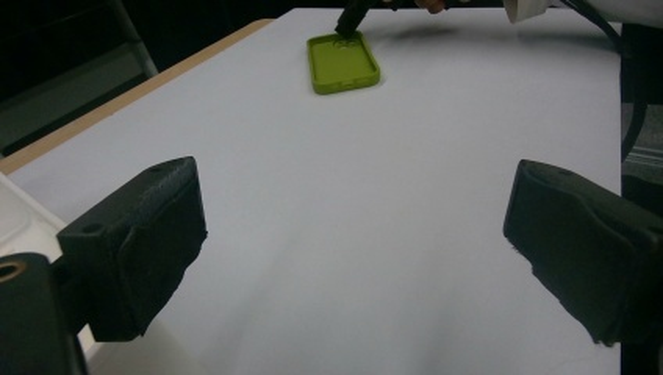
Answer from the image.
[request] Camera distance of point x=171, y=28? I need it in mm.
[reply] Approximately 2217 mm.
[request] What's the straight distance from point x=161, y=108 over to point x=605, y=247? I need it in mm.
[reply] roughly 445 mm
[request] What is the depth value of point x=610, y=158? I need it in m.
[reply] 0.241 m or so.
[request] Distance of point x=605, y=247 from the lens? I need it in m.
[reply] That's 0.064 m.
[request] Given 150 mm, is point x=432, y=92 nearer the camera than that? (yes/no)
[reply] no
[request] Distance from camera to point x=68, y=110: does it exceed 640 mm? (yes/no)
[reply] yes
